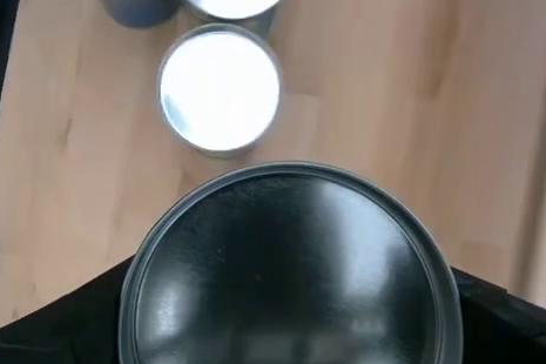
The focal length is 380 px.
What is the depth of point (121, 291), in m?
0.075
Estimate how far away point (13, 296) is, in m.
0.301
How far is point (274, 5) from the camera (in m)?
0.200
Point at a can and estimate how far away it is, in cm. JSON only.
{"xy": [220, 73], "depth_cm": 20.2}
